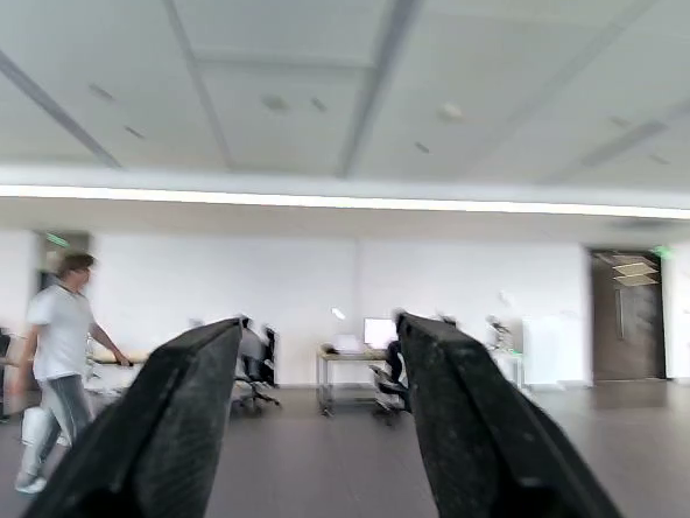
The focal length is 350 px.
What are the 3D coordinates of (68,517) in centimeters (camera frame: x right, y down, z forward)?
(-4.5, 4.2, 5.2)

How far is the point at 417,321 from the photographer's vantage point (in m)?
0.088

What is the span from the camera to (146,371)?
0.069 meters

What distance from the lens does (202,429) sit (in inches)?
2.81

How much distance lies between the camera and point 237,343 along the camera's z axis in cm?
9.3

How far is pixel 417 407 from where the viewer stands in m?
0.081

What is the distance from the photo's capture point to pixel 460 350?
0.231ft

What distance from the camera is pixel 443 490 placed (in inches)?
2.71

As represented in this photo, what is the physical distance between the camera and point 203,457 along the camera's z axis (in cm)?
7.2

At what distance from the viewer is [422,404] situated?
0.078 metres
